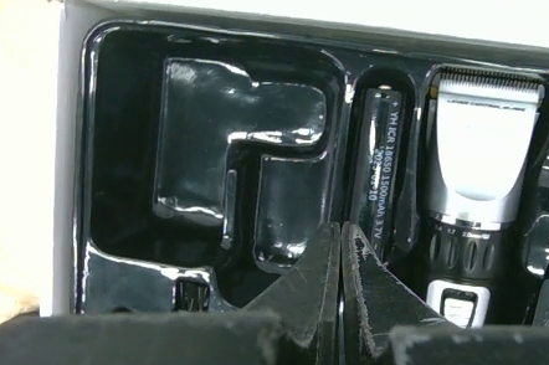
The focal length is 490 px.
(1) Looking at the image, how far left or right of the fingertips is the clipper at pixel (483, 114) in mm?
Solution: 55 mm to the right
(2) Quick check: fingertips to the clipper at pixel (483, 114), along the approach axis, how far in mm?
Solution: 59 mm
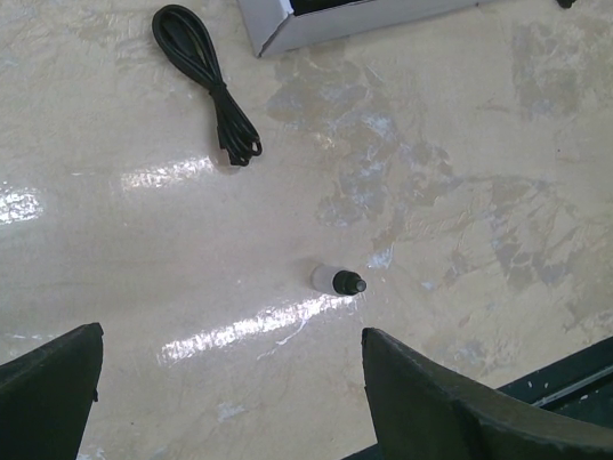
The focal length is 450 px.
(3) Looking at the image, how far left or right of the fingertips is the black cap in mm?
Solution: 69 mm to the right
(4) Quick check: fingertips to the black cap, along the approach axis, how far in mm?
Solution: 101 mm
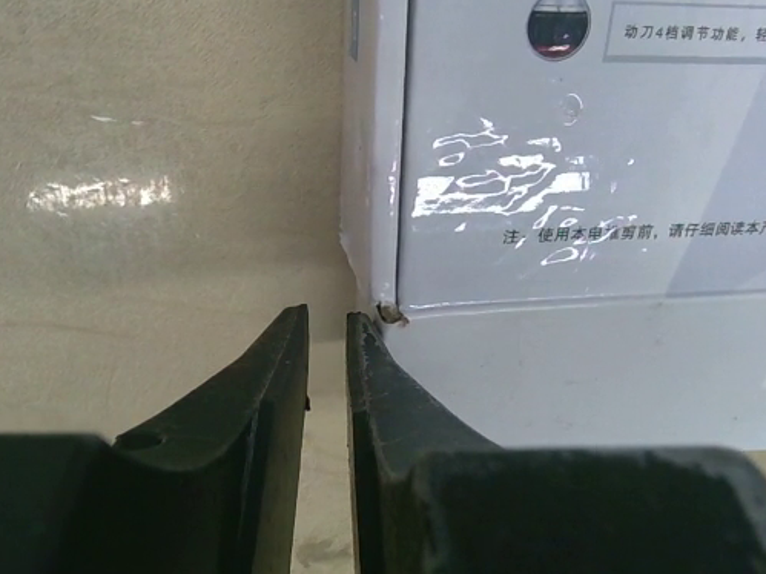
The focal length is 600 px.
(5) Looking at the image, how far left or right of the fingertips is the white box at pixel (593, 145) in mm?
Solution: 59 mm to the right
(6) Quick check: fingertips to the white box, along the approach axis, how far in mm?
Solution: 18 mm
